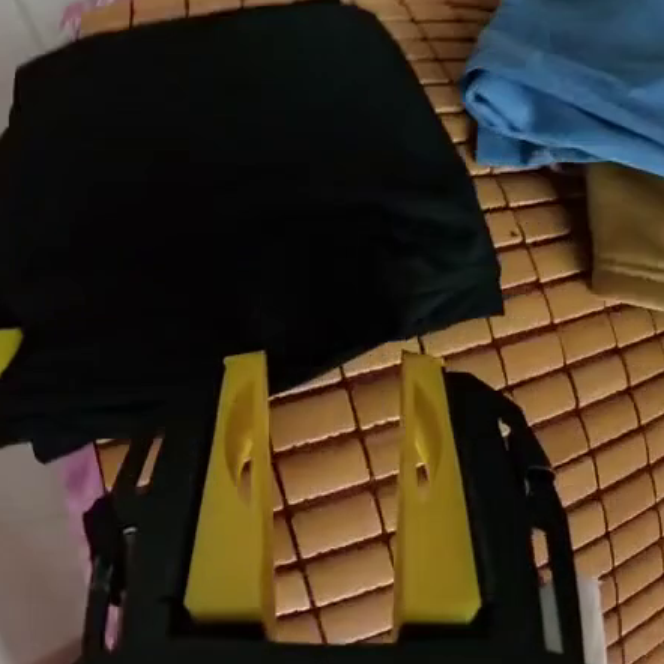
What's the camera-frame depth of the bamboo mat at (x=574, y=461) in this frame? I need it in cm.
21.2

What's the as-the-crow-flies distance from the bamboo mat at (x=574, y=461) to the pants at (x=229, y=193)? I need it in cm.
24.4

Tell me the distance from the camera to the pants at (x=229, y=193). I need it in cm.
21.4

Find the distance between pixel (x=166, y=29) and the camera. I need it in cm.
24.2

